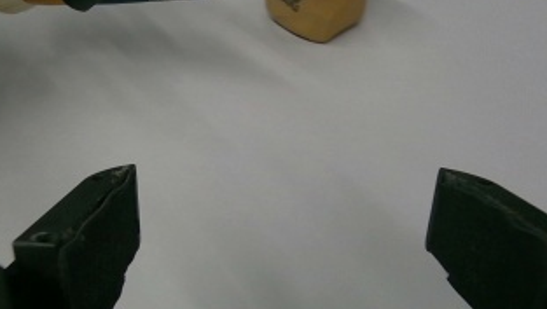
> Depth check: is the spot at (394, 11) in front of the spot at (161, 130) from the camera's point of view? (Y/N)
N
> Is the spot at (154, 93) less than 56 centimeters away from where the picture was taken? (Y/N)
Y
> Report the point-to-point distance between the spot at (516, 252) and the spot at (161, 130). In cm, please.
22.7 centimeters
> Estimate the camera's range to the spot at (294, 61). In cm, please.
30.0 centimeters
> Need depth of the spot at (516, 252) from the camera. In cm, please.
7.5 centimeters
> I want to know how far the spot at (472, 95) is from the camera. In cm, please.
26.8 centimeters
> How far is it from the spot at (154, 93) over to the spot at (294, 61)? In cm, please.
11.1 centimeters
